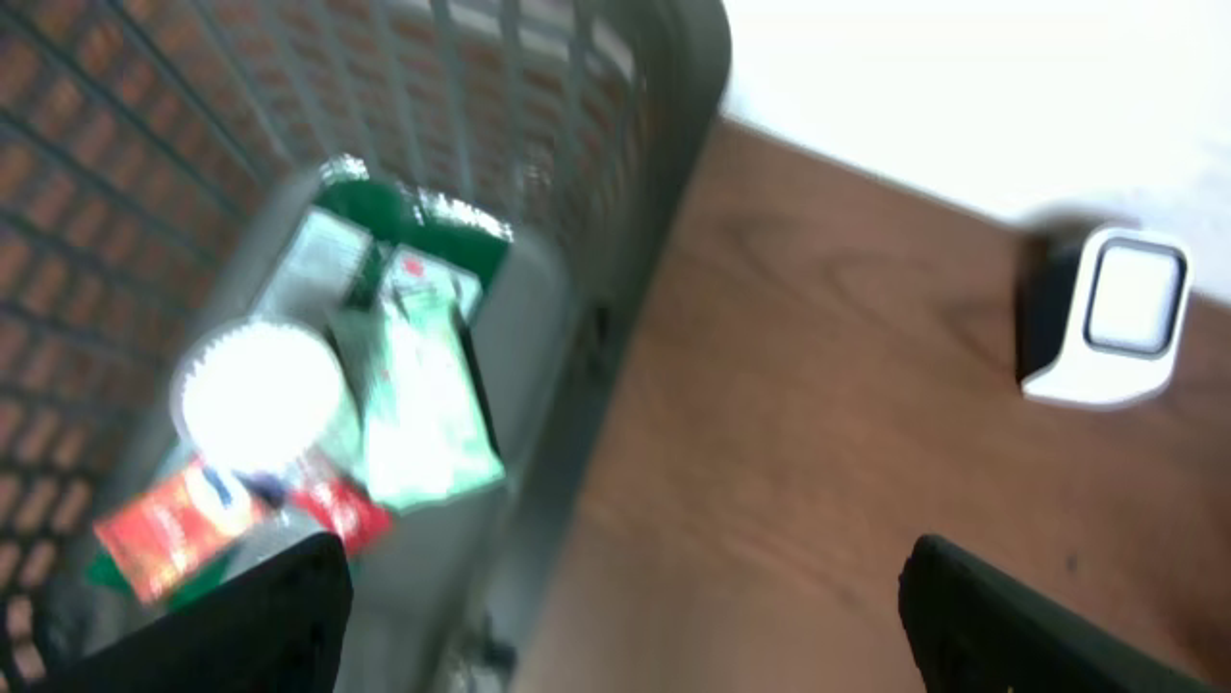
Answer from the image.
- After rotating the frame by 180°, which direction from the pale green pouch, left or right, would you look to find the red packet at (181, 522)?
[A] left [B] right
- B
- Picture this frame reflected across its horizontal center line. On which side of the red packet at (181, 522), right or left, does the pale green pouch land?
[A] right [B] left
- A
